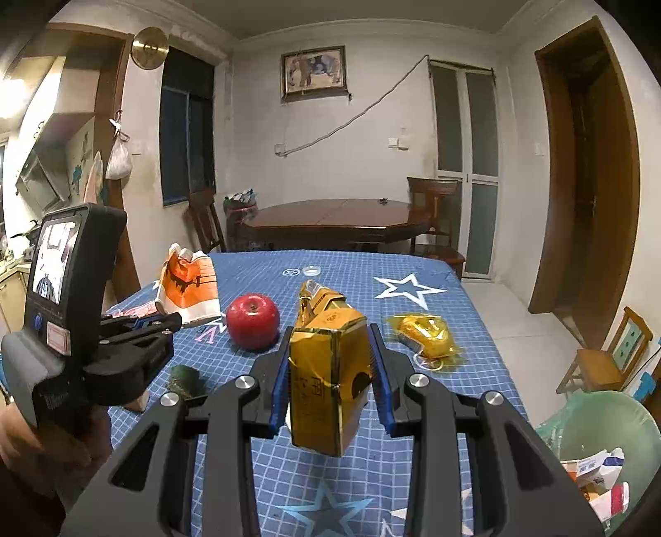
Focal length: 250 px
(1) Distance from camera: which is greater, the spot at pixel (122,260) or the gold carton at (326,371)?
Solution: The spot at pixel (122,260)
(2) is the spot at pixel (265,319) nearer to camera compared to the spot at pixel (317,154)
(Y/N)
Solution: Y
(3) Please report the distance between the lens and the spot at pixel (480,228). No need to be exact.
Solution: Approx. 2.0 metres
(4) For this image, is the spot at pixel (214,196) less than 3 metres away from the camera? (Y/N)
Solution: Y
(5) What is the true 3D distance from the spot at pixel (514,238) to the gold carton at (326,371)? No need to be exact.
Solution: Approx. 2.5 metres
